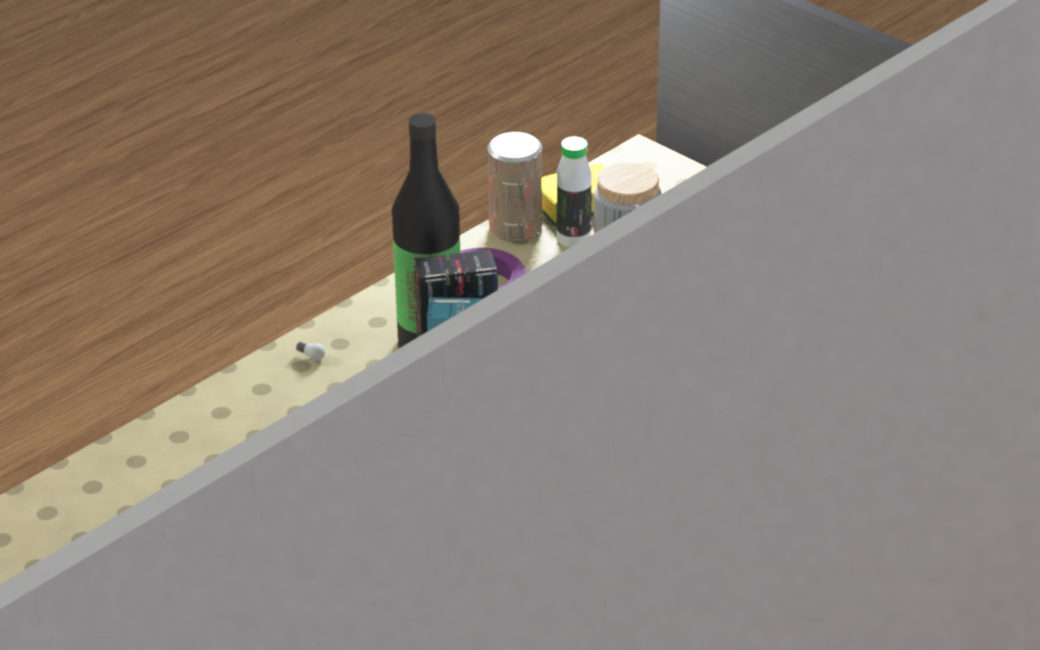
The can located at (514, 186) lies at roughly 9.6 ft from the camera.
Between point (53, 282) and point (977, 66), the object deeper in the scene is point (53, 282).
distance from the bulb located at (311, 350) to the can located at (514, 186) is roughly 1.1 ft
Comparing point (826, 571) and the bottle located at (574, 193), the more distant object is the bottle located at (574, 193).
From the camera's viewpoint, the closer of point (869, 365) and the bulb located at (311, 350) is point (869, 365).
Point (531, 168) lies at roughly 9.6 ft from the camera.
From the lens, point (373, 277) is about 13.4 ft away.
